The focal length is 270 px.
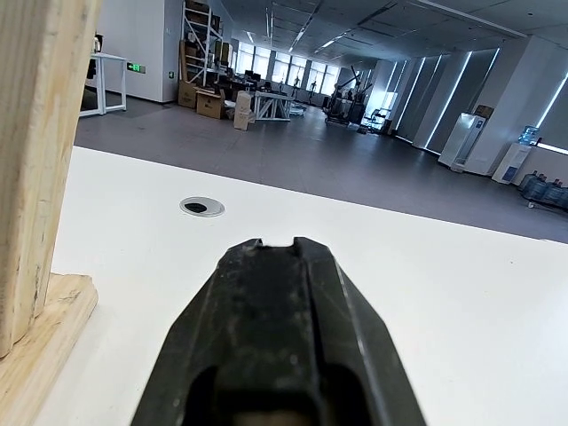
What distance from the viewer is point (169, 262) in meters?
0.24

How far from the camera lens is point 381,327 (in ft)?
0.22

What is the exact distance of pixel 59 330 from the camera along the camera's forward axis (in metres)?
0.14

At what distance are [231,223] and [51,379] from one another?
209 mm

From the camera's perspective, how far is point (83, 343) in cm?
16.0

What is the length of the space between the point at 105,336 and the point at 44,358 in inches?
1.42

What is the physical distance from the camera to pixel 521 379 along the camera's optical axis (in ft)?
0.66

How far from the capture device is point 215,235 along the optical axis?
0.29 metres

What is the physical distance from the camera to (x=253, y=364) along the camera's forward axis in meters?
0.06

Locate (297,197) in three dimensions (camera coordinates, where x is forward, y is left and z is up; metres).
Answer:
(0.440, -0.029, 0.054)

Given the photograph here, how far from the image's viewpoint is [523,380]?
202mm

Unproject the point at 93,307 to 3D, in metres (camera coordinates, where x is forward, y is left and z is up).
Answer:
(0.181, 0.125, -0.052)

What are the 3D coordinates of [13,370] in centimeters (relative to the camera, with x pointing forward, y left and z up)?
(12.0, 12.1, -6.4)

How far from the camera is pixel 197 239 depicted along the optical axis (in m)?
0.28
